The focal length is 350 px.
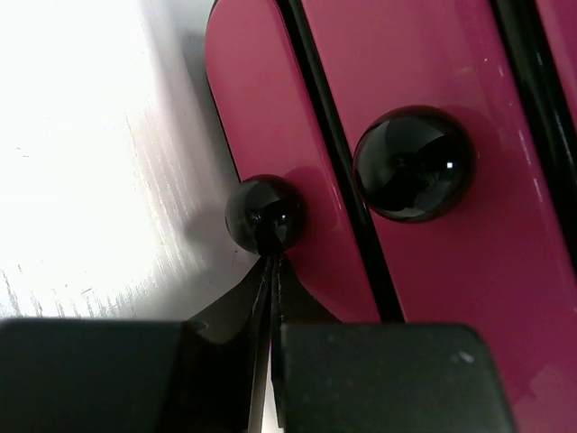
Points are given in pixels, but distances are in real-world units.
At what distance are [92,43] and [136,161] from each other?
4.9cm

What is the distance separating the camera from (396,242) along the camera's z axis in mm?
114

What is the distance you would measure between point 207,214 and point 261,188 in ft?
0.13

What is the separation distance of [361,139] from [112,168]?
95 millimetres

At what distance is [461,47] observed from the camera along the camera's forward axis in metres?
0.09

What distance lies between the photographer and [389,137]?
0.08m

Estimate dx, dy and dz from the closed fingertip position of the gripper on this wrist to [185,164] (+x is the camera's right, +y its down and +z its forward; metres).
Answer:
(-0.039, -0.041, 0.004)

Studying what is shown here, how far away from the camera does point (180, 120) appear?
15.6 centimetres

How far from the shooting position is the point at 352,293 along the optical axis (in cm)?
12.9

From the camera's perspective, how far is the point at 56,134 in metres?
0.12

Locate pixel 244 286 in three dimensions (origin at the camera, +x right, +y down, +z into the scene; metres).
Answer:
(-0.013, 0.019, 0.105)

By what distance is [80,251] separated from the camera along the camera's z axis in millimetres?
120

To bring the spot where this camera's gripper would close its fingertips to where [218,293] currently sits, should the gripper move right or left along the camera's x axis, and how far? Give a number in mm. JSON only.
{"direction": "left", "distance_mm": 24}

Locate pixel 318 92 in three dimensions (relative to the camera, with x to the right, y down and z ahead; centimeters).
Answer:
(1.0, -4.5, 12.2)

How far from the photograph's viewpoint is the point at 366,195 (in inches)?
3.65

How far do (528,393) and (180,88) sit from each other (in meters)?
0.17

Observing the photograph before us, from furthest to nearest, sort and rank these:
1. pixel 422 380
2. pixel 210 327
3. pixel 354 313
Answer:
pixel 354 313 → pixel 210 327 → pixel 422 380

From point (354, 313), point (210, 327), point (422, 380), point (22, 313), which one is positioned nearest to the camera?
point (422, 380)

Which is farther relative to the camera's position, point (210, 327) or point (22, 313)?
point (22, 313)

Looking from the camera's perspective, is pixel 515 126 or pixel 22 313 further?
pixel 22 313

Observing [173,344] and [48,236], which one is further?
[48,236]

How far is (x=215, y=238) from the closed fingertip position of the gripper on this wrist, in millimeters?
28

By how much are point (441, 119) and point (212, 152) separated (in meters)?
0.11

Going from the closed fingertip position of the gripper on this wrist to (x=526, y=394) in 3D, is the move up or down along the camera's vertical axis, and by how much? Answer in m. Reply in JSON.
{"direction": "down", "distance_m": 0.032}

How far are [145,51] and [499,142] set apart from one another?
0.14 meters

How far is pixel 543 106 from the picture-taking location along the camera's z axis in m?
0.08

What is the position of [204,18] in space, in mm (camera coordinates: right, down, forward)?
(-43, -103, 177)
